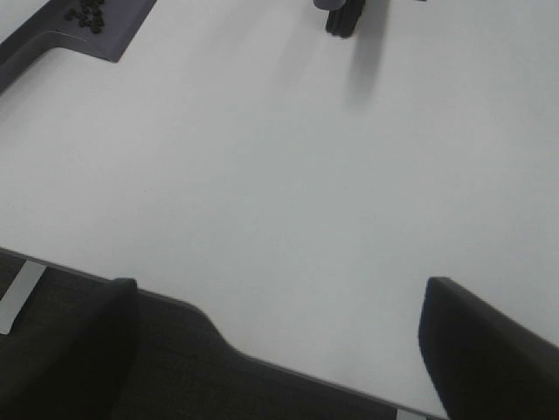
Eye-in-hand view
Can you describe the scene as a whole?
The camera looks down at a mostly bare white tabletop, with a dark grey tray of small dark pieces at the top left and a black and grey object cut off at the top edge. Two blurry dark gripper fingers reach in from the bottom corners. Beyond the table's near edge is a dark floor with pale strips.
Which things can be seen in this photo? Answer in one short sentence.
There is a white tabletop, a dark grey tray holding small dark pieces, a partly visible black and grey object, two dark gripper fingers and a dark floor with pale strips.
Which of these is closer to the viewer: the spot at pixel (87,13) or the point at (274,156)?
the point at (274,156)
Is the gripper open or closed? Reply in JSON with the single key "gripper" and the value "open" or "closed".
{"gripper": "open"}
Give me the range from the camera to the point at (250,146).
~17.8 inches
